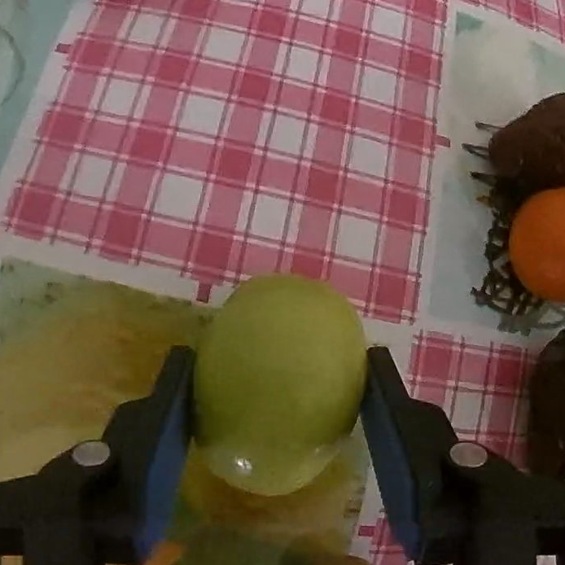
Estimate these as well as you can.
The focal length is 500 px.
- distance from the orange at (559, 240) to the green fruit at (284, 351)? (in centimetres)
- 8.7 cm
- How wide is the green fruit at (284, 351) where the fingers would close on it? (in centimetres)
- 3.6 cm
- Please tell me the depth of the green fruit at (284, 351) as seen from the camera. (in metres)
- 0.098 m
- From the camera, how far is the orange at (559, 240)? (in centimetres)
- 12.6 cm
